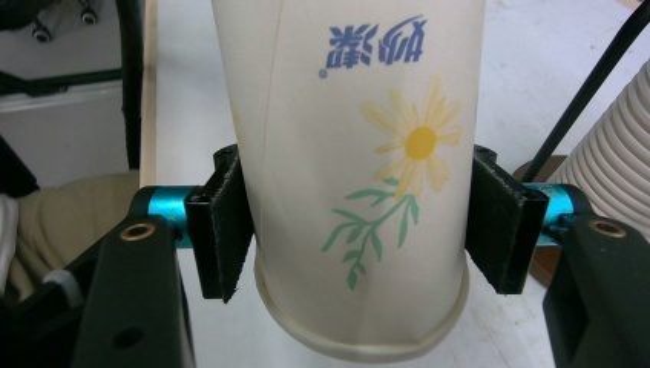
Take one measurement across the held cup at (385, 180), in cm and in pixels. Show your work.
Actual size ≈ 5.5 cm
Edge pixels: (246, 180), (469, 180)
Size in the image = 469 − 246 = 223 px
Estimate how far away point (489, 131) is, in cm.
25.8
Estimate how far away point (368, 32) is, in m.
0.06
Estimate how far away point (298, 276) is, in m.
0.09
